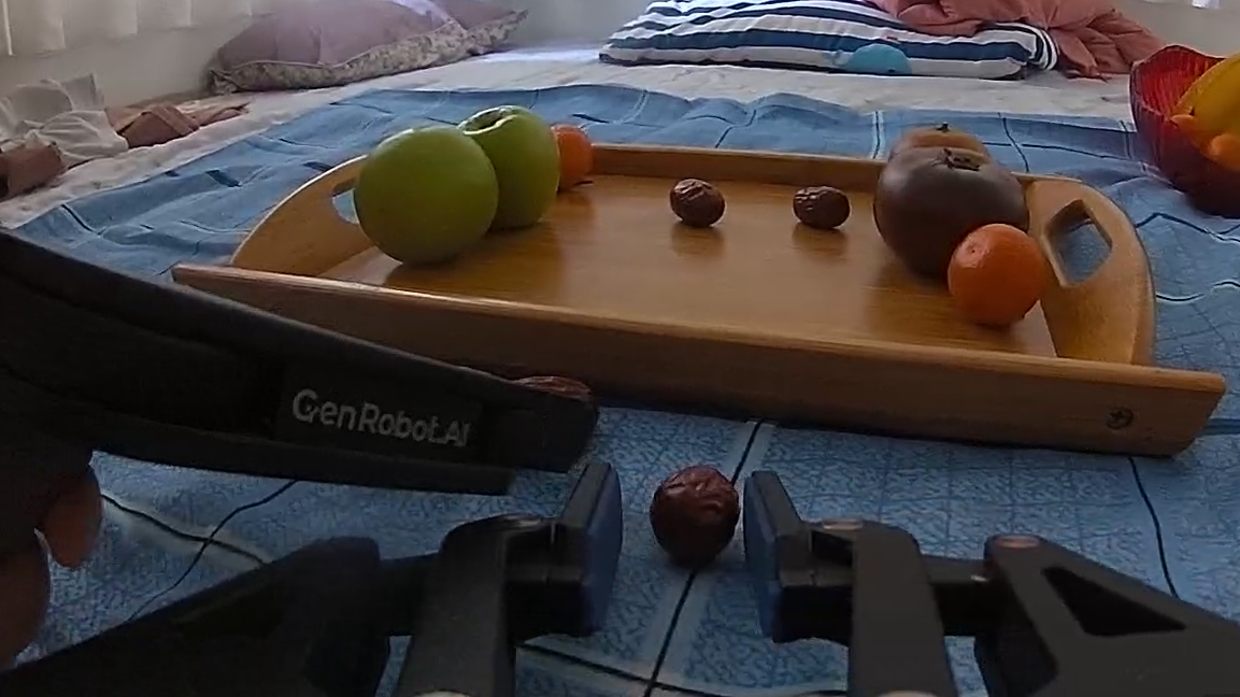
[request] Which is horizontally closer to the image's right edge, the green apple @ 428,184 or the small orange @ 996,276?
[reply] the small orange
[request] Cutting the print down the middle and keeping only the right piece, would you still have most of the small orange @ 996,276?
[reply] yes
